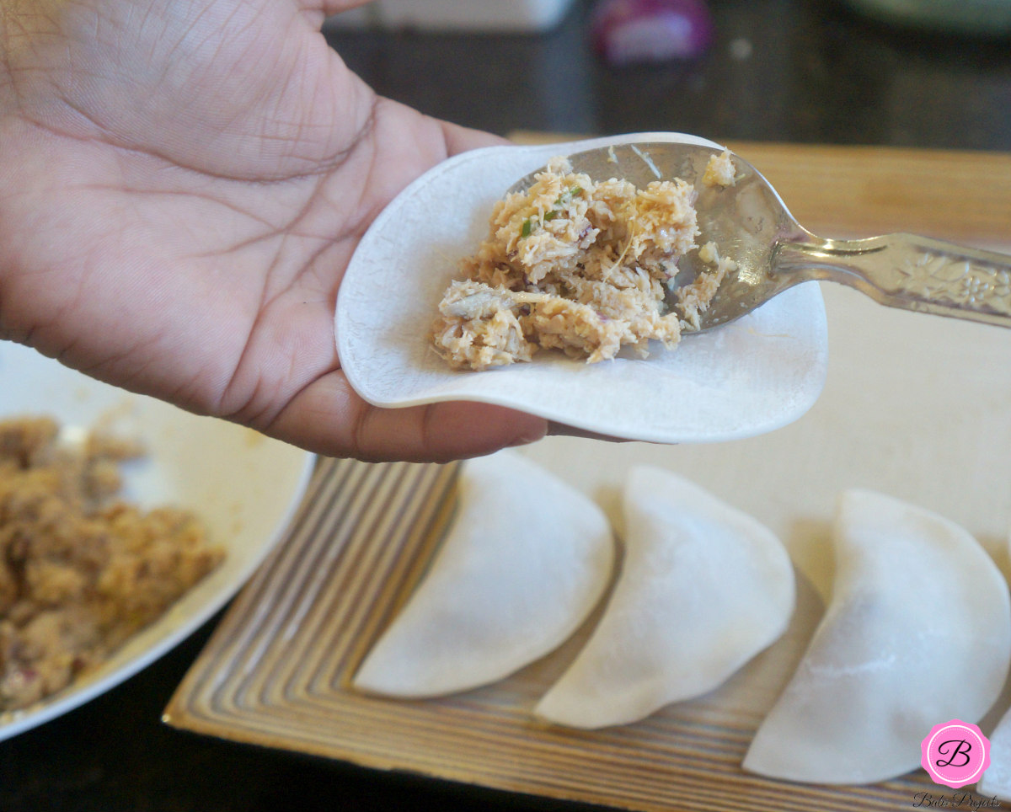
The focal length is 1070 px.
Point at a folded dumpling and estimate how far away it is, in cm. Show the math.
Pixel: (495, 583)
Opposite edges: (396, 696), (578, 492)
Apparent span = √((578 - 396)² + (696 - 492)²) = 273 px
Actual span ≈ 6.5 cm
Distance = focal length × actual span / apparent span = 1070 × 6.5 / 273 = 25.5 cm
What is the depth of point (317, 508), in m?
0.277
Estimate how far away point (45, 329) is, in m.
0.191
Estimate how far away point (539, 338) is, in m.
0.200
